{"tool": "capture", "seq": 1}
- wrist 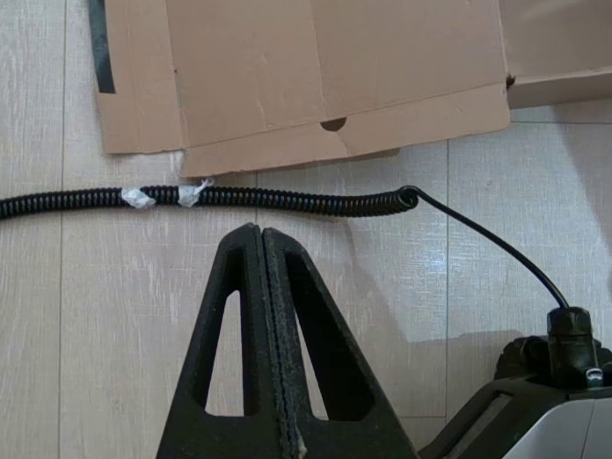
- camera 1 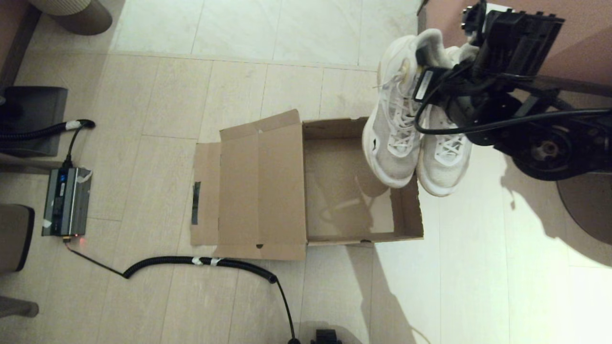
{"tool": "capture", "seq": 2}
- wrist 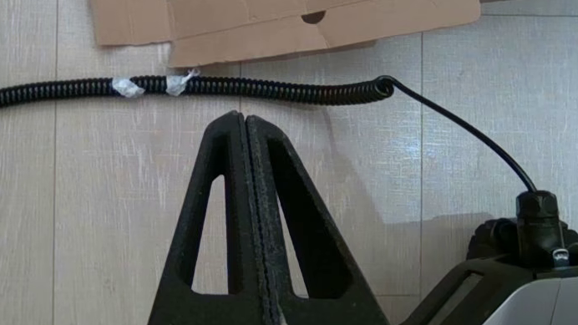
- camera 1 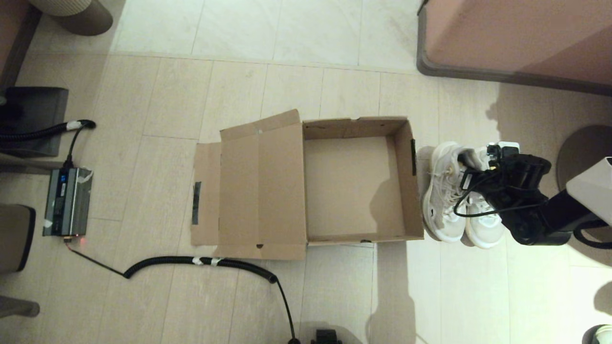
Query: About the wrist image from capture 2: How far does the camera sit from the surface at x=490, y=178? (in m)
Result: 0.659 m.
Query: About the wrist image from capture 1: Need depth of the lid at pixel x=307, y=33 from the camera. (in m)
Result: 0.579 m.
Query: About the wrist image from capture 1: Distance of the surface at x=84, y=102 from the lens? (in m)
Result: 0.586 m.
